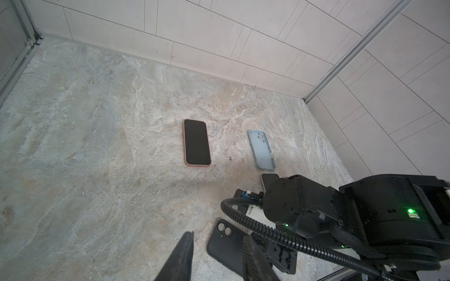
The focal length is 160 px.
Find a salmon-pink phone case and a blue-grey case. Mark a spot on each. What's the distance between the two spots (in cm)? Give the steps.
Salmon-pink phone case: pixel (191, 165), depth ≈ 41.9 cm
Blue-grey case: pixel (261, 150), depth ≈ 54.9 cm
Offset in the image plane ≈ 22.7 cm
Depth offset = 54.9 - 41.9 = 13.0 cm
Total distance = √(offset in the image plane² + depth offset²) = √(22.7² + 13.0²) = 26.2 cm
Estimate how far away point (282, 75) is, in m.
0.778
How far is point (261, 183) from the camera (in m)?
0.481
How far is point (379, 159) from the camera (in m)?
0.656
